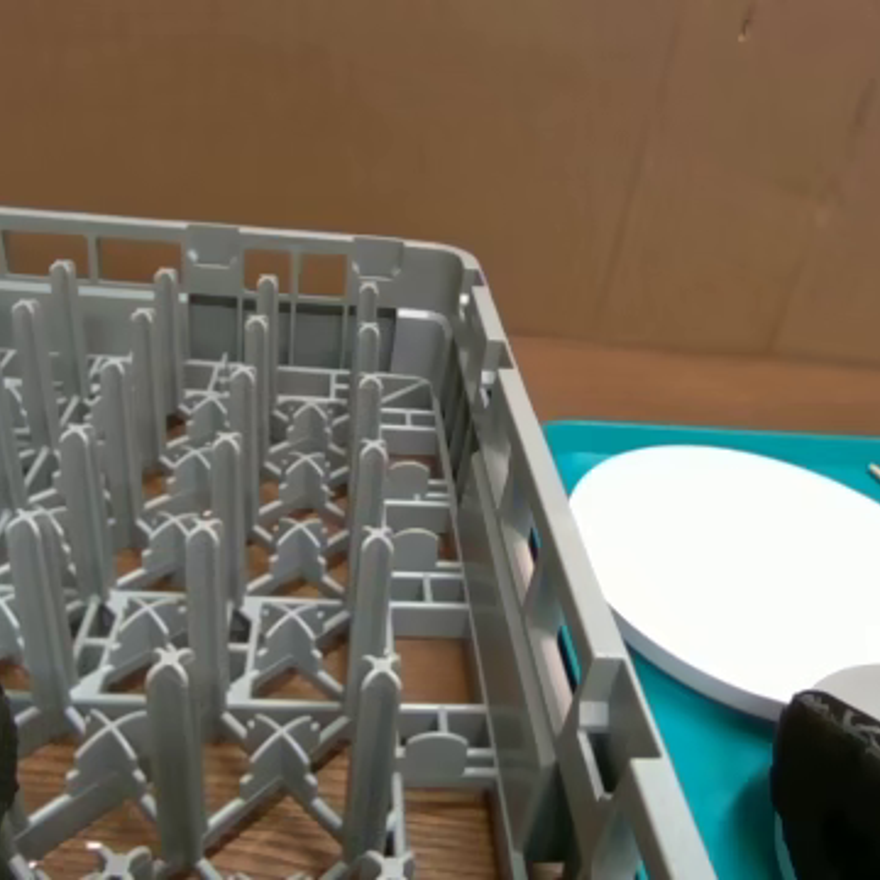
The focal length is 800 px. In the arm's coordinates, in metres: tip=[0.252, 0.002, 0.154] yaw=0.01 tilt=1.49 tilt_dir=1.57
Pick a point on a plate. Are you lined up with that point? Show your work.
Plate: at (788, 575)
Where the gripper would land, going straight down: below the picture
Offset right in the picture ≈ 0.207 m
Offset up in the picture ≈ 0.232 m
Picture right, in the arm's axes = (cos(yaw), sin(yaw)) = (cos(0.01), sin(0.01)) = (1.000, 0.010)
Picture up, in the arm's axes = (-sin(yaw), cos(yaw)) = (-0.010, 1.000)
Move = offset right × picture right + offset up × picture up = 0.207 × (1.000, 0.010) + 0.232 × (-0.010, 1.000) = (0.205, 0.234) m
New position = tip + move = (0.252, 0.002) + (0.205, 0.234) = (0.457, 0.236) m
Length of the move = √(0.205² + 0.234²) = 0.311 m
Lined up (within 0.02 m)? 0.311 ≥ 0.02, so no
